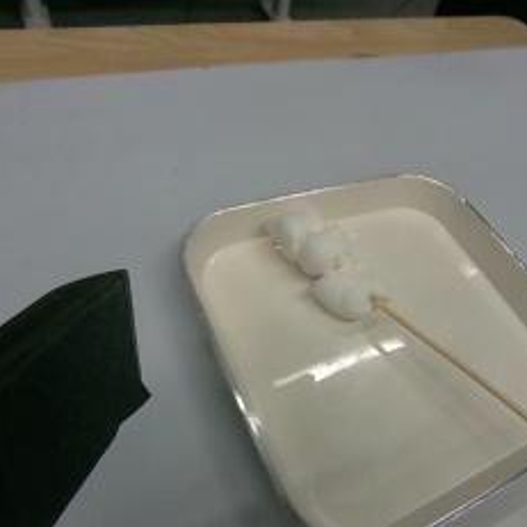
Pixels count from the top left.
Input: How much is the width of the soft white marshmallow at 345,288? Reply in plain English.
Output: I'd put it at 2.5cm.
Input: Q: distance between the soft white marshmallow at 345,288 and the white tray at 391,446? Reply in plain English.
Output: Estimated: 6.7cm.
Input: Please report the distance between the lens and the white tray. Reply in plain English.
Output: Around 18.7cm.
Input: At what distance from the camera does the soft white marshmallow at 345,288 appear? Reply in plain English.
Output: About 21.5cm from the camera.
